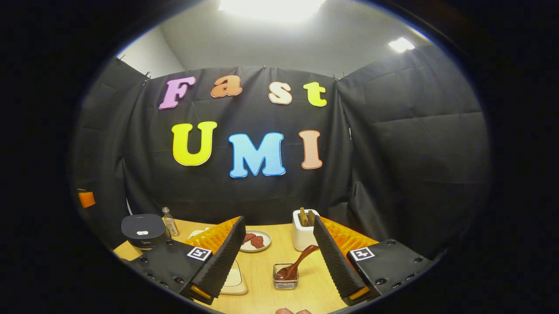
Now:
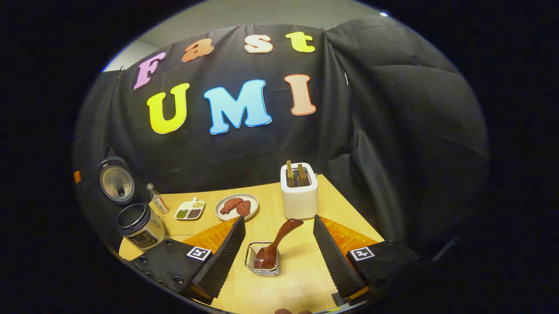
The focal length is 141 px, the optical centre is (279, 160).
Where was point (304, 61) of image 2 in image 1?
[316, 115]
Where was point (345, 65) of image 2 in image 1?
[350, 119]
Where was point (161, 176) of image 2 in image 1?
[175, 203]
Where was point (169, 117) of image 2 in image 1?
[193, 151]
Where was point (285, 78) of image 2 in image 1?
[300, 133]
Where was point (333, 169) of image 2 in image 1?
[332, 215]
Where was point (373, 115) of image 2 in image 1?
[370, 168]
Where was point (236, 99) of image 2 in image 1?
[257, 149]
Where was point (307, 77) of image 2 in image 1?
[318, 133]
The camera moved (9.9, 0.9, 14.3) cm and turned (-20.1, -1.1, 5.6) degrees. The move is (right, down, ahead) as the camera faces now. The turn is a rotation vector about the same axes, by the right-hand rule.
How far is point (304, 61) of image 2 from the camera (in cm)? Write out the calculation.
Same point in image 1: (316, 115)
Lens distortion: too large to triangulate
Estimated depth ≈ 76.9 cm
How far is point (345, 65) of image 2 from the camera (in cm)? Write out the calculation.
Same point in image 1: (350, 119)
Lens distortion: too large to triangulate
Estimated depth ≈ 71.2 cm
